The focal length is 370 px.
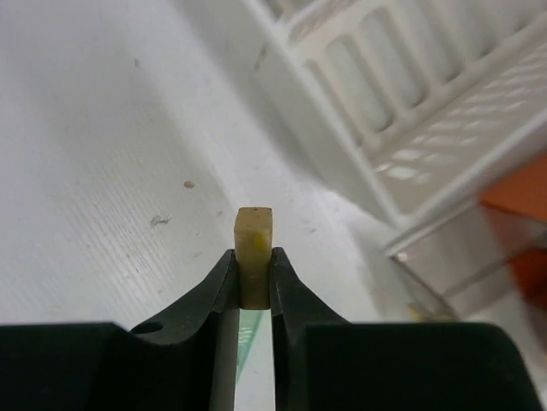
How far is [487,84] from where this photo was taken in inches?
7.69

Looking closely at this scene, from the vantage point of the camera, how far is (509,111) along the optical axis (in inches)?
5.95

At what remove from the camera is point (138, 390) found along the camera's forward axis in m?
0.042

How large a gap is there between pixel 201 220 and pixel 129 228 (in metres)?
0.042

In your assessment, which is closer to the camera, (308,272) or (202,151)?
(202,151)

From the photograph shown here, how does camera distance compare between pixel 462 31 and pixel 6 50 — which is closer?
pixel 6 50

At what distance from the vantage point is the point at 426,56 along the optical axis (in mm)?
206

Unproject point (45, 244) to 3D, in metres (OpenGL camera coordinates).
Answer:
(-0.132, -0.023, -0.208)

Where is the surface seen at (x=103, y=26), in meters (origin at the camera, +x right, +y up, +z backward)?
(-0.088, 0.092, -0.187)

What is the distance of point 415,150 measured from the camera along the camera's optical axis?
0.186m

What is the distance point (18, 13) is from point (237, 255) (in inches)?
6.65

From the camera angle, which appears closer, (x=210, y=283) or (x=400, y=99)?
(x=210, y=283)

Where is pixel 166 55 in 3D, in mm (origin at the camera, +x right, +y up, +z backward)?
(-57, 80, -193)

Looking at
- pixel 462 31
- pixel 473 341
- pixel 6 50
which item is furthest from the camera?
pixel 462 31

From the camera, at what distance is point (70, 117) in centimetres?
19.5

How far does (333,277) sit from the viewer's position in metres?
0.233

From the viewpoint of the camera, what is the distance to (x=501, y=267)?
24.5cm

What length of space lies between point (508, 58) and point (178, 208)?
8.07 inches

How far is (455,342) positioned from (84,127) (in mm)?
210

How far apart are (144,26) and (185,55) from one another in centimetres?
2.5

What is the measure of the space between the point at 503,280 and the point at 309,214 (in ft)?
0.475

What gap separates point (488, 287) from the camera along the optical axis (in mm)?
247

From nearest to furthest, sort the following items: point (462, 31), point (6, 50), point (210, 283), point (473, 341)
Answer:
point (473, 341)
point (210, 283)
point (6, 50)
point (462, 31)
